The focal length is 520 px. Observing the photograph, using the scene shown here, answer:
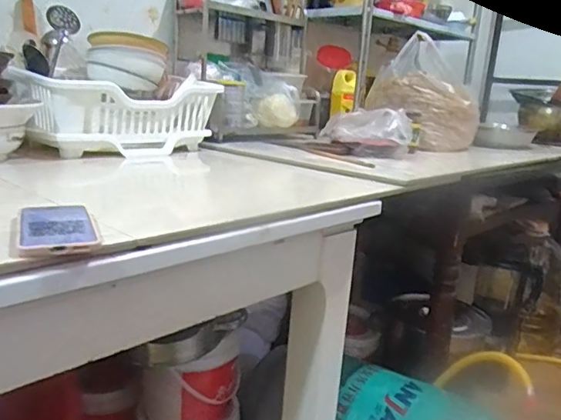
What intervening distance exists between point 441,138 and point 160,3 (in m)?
0.856

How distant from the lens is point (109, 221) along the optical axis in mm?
1136

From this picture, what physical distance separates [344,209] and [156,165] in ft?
1.674

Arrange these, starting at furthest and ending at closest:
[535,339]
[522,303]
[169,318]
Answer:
[535,339], [522,303], [169,318]

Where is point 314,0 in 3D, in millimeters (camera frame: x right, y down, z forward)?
(114, -716, 1779)

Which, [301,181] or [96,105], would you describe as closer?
[96,105]

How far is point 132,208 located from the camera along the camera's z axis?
1.164m

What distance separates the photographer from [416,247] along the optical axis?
1832 millimetres

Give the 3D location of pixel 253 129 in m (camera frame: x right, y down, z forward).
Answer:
(-0.077, -0.235, 1.520)

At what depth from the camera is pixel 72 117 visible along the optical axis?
3.395ft

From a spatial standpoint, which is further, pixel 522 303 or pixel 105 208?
pixel 522 303

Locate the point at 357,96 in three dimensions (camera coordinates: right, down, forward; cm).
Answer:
(24.7, -36.6, 167.8)

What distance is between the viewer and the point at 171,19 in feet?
4.531

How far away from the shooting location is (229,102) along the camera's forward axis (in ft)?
4.485

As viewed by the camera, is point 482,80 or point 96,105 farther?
point 482,80

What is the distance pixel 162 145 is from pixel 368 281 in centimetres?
103.2

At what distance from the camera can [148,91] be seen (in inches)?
46.47

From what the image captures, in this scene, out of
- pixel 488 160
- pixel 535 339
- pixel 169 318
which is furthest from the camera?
pixel 535 339

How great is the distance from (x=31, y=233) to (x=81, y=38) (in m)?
0.799

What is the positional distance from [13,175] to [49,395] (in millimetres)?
480

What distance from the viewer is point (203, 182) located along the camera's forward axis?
4.287 ft

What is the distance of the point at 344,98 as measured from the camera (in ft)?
5.612

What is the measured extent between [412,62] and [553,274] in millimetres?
1094
